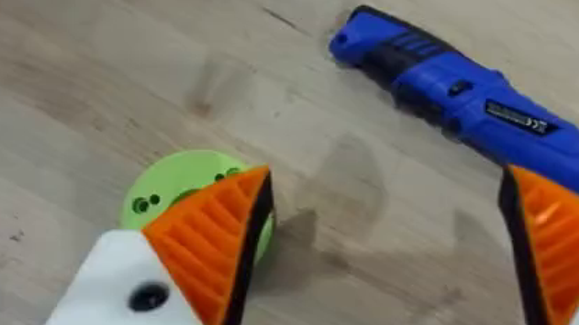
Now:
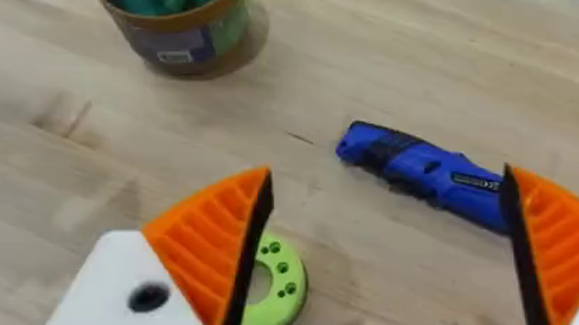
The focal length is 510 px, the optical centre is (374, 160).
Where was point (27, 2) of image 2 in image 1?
out of view
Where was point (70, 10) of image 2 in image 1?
out of view
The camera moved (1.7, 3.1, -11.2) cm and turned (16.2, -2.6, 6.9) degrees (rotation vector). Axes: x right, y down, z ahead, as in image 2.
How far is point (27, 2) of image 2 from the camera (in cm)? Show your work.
In image 1: out of view, so can't triangulate
Depth by eye ~ 52.6 cm
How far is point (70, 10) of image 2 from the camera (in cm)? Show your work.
In image 1: out of view, so can't triangulate
Depth by eye ~ 52.4 cm
